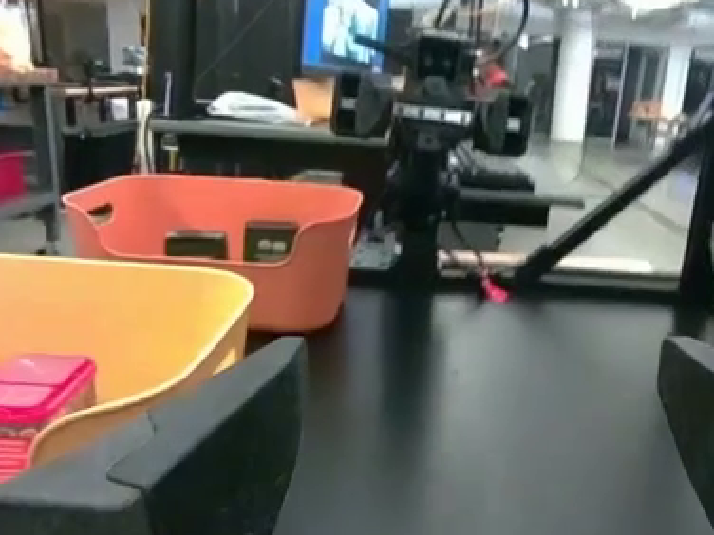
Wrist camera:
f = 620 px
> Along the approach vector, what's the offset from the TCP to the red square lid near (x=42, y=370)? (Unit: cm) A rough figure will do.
20 cm
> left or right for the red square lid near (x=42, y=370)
Left
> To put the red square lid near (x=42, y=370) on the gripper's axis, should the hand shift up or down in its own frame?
Down
